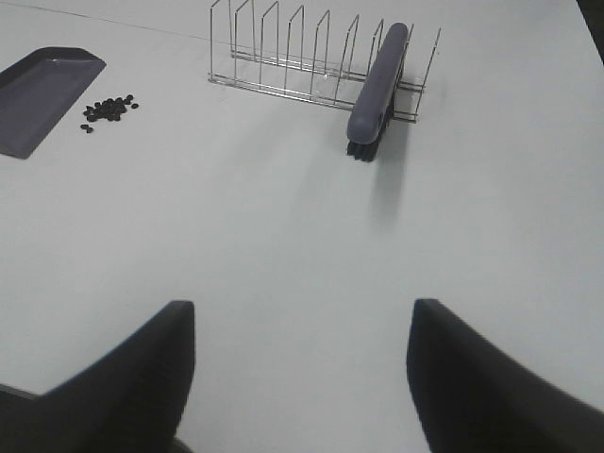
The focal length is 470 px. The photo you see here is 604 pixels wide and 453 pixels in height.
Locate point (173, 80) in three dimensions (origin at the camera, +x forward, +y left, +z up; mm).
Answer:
(664, 181, 182)

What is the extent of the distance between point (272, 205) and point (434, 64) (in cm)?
40.4

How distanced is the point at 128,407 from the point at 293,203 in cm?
43.6

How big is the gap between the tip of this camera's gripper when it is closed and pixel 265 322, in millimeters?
295

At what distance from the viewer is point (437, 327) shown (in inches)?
3.98

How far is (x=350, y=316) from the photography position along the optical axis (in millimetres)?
415

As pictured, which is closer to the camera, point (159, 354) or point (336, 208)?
point (159, 354)

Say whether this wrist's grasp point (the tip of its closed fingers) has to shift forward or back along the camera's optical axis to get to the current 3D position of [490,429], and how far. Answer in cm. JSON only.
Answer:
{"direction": "back", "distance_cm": 4.3}

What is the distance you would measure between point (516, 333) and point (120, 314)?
0.341 meters

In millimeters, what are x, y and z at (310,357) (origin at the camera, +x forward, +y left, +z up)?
(386, -6, -120)

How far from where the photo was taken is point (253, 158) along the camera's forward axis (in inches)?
22.02

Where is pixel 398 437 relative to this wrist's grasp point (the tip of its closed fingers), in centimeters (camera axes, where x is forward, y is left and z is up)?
(22.7, -7.0, -13.4)

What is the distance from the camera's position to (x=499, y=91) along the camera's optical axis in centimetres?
69.7

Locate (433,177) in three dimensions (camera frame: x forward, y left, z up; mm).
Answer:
(553, -154, 38)

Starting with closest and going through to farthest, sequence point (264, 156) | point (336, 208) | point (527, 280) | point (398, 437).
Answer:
point (398, 437) → point (527, 280) → point (336, 208) → point (264, 156)

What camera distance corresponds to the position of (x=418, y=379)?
0.369 ft

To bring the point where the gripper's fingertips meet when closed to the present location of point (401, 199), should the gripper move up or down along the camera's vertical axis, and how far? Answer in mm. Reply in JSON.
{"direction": "up", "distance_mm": 43}

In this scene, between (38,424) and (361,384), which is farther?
(361,384)

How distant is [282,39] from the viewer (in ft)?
2.529

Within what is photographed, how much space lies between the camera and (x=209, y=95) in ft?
2.116

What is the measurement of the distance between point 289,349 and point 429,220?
8.39 inches

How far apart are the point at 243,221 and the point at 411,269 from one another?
17.5 cm

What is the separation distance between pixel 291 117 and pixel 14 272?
14.15 inches

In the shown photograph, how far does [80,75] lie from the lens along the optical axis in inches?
25.56

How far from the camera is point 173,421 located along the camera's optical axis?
102 mm

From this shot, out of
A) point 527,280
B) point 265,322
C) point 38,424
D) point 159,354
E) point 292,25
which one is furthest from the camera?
point 292,25

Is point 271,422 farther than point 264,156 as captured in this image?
No
